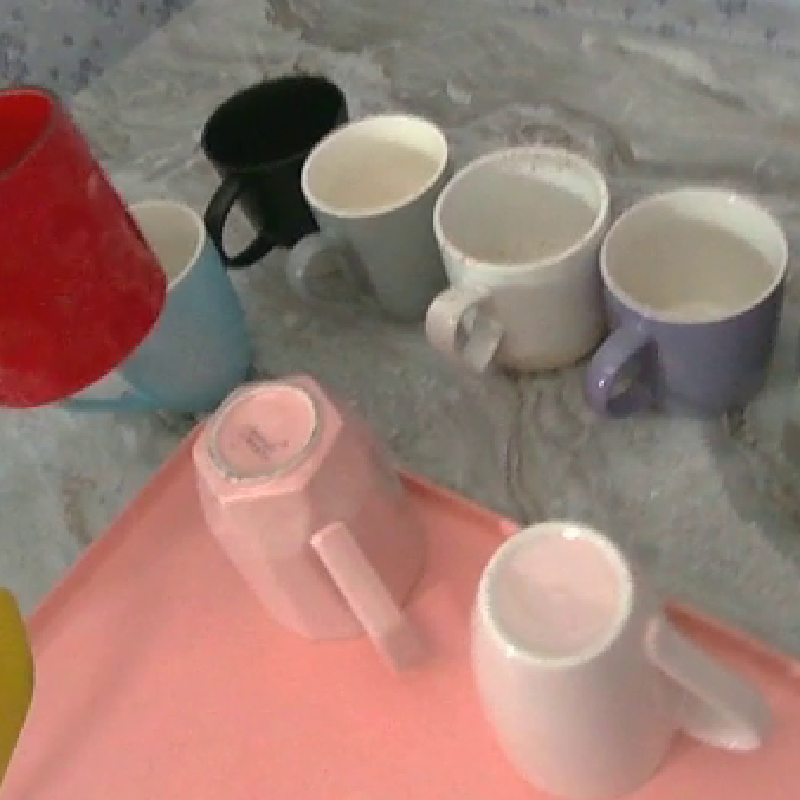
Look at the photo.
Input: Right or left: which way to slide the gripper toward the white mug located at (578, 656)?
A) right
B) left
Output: A
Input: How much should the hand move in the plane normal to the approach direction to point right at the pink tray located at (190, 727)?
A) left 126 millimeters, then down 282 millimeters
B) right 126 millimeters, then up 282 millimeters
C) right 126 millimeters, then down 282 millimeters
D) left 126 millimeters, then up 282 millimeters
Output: A
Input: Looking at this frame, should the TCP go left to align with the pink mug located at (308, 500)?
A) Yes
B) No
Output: A
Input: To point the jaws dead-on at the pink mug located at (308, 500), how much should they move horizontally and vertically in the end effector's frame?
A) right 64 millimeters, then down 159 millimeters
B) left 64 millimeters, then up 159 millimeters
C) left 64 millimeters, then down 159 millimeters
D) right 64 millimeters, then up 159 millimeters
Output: C
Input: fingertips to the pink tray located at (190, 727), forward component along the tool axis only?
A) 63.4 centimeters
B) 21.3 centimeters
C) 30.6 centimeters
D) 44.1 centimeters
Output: B
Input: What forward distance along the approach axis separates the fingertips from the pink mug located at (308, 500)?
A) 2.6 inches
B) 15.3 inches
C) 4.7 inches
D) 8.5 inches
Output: D
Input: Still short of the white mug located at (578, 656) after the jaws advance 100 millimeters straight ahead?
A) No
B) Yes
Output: B
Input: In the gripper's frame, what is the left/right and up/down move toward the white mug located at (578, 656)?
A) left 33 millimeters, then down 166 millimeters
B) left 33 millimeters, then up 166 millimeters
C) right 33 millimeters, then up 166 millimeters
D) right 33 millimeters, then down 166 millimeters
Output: D
